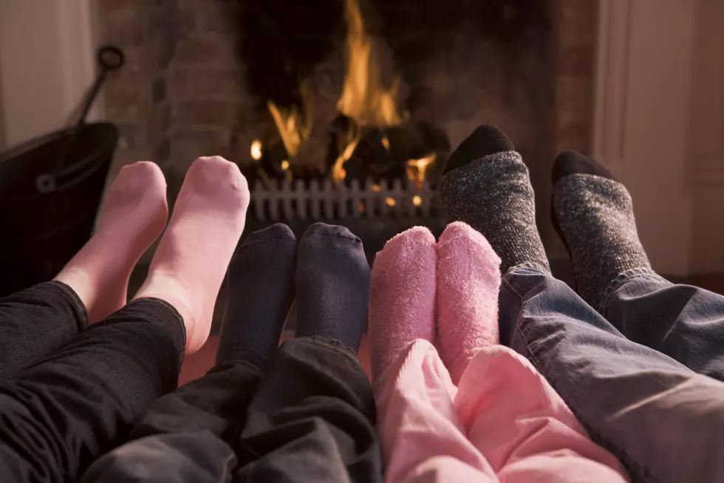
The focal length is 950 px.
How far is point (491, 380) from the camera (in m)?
0.725
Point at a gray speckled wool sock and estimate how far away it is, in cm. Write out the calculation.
Position in the image: (595, 224)
Endpoints: (573, 152), (607, 294)
Apparent size = √((607 - 573)² + (294 - 152)²) = 146 px
Physical size ≈ 16.9 cm
Distance = focal length · physical size / apparent size = 950 · 16.9 / 146 = 110.0 cm
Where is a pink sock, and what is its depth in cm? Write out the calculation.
Position in the image: (199, 243)
Endpoints: (187, 351), (221, 157)
Apparent size = √((221 - 187)² + (351 - 157)²) = 197 px
Physical size ≈ 22.2 cm
Distance = focal length · physical size / apparent size = 950 · 22.2 / 197 = 107.1 cm
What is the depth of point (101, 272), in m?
1.029
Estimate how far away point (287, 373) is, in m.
0.740
